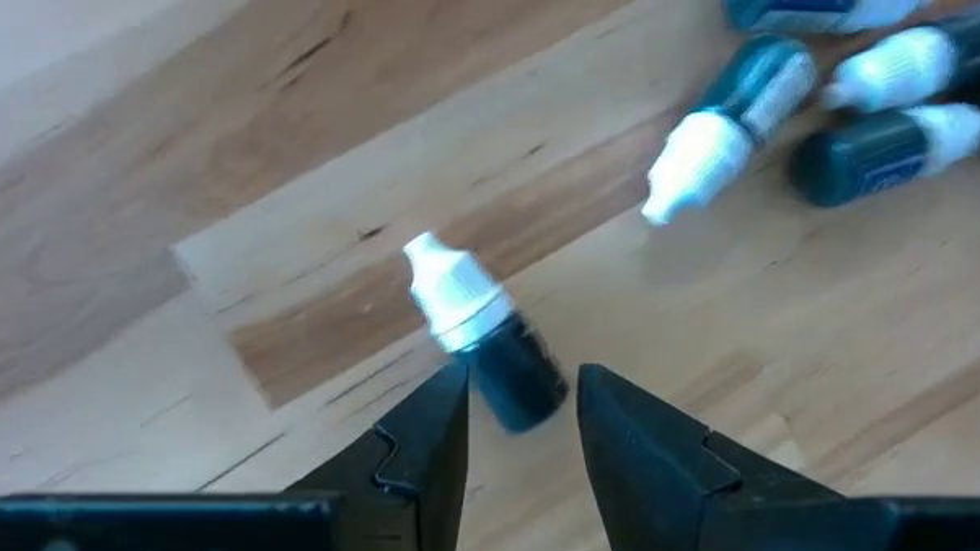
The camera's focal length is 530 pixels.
**Question:** To aim at the white cap at (463, 300), must I shift up or down in what my camera sees? Answer in a sentence.
**Answer:** Per the wrist feed, pointing the jaws at the white cap at (463, 300) needs a move up.

**Question:** Shift needed to aim at the tiny dark dropper bottle at (481, 331), excluding any forward motion? Answer in a sentence.
**Answer:** The horizontal and vertical correction to target the tiny dark dropper bottle at (481, 331) is 10 millimeters to the left and 9 millimeters up.

**Question:** Determine if the white cap at (463, 300) is positioned left of the end effector.
**Answer:** yes

